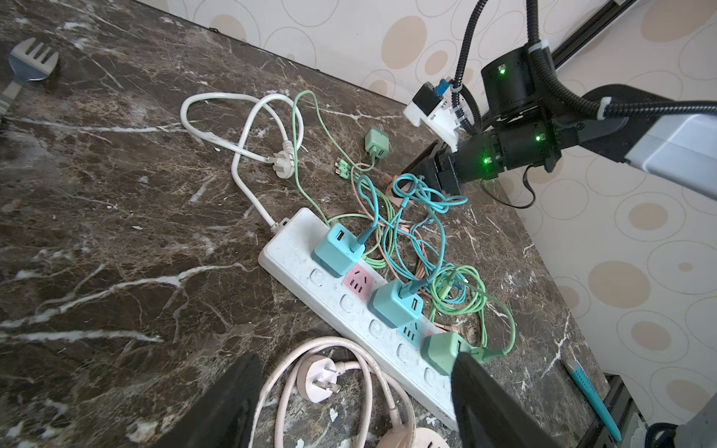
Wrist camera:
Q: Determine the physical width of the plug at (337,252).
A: 40 mm
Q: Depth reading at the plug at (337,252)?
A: 245 mm
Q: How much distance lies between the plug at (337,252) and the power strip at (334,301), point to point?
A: 53 mm
